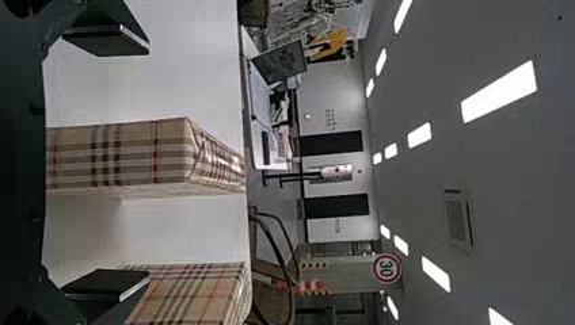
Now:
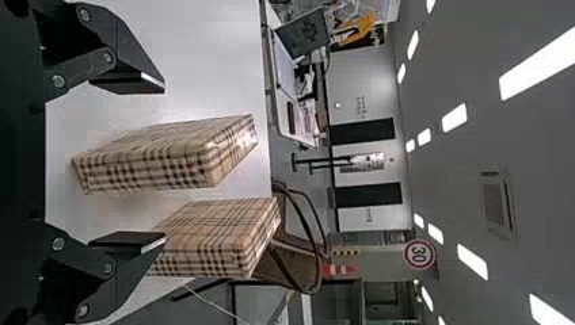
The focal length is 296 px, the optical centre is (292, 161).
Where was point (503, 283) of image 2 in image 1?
[464, 296]
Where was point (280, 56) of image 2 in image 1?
[255, 86]
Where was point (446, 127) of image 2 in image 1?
[412, 144]
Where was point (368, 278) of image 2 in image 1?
[336, 291]
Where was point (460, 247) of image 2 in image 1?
[424, 259]
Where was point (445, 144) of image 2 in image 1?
[410, 159]
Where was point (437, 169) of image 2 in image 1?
[403, 183]
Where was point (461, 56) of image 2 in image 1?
[427, 77]
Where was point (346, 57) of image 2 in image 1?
[318, 71]
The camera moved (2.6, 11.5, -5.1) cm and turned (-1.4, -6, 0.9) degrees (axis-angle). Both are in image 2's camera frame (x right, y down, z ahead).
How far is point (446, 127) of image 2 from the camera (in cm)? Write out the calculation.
In image 1: (412, 144)
Lens distortion: small
Without the rotation = (412, 144) rotated by (1.4, 6, -0.9) degrees = (450, 133)
Shift in y = 133 - 127 = 6 px, too small to triangulate
Depth ~ 538.8 cm
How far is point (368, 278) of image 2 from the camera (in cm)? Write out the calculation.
In image 1: (336, 291)
Lens distortion: small
Without the rotation = (336, 291) rotated by (1.4, 6, -0.9) degrees = (370, 284)
Shift in y = 284 - 278 = 6 px, too small to triangulate
Depth ~ 760.9 cm
